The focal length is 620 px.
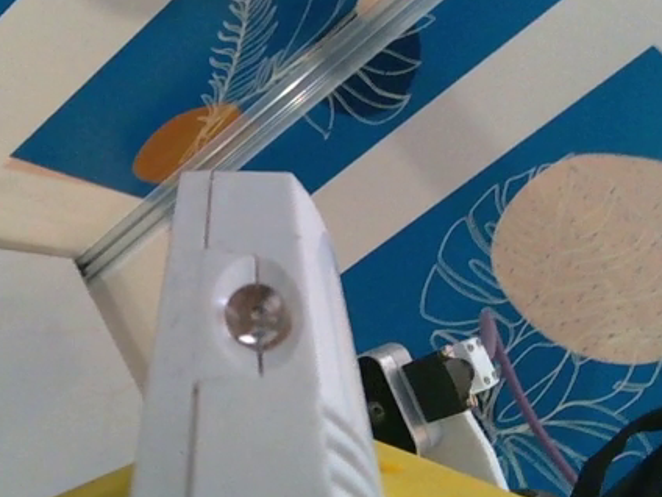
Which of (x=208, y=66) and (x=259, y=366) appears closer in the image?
(x=259, y=366)

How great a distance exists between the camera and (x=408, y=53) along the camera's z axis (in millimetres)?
809

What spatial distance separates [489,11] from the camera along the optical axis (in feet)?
2.572

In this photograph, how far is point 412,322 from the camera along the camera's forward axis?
770mm

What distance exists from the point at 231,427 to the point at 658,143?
77.7 cm

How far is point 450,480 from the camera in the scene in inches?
3.05

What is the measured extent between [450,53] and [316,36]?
172 mm

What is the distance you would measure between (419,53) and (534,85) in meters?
0.148

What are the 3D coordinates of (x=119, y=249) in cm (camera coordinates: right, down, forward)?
(-31.2, 0.1, 88.0)

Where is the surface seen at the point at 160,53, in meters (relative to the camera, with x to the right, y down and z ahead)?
(-0.181, -0.206, 0.632)

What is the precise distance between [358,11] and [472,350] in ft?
2.107

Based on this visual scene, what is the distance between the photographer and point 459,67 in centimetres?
78.8

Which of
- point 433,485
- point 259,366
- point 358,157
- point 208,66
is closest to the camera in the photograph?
point 259,366

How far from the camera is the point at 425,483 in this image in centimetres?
7.6

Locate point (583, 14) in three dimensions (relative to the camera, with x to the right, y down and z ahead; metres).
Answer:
(0.297, -0.277, 0.753)

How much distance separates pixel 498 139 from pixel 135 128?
17.29 inches

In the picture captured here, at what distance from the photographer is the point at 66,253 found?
850mm

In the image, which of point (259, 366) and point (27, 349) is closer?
point (259, 366)

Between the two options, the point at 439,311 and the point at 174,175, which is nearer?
the point at 439,311

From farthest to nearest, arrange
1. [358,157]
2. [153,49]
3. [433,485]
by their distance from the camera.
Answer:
[358,157]
[153,49]
[433,485]

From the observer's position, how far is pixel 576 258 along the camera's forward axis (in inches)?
28.62

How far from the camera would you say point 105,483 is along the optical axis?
0.073m

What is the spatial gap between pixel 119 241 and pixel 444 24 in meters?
0.538
